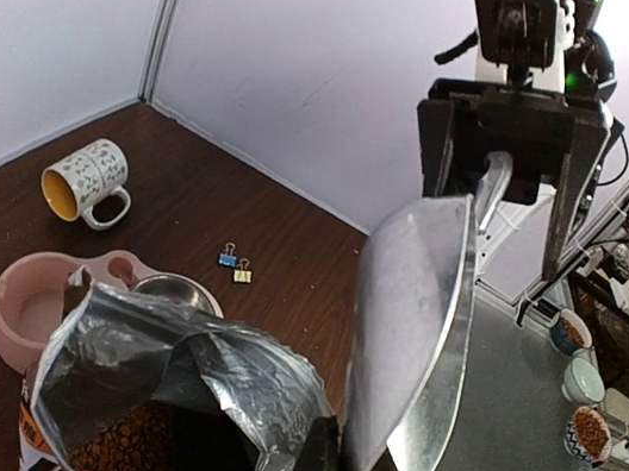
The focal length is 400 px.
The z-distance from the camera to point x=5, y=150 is 564 millimeters.
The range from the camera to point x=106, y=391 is 205 millimeters.
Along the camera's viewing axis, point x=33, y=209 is 520 millimeters out.
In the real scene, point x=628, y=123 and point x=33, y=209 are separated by 1026 millimeters, point to point.
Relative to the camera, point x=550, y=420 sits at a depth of 610 millimeters.
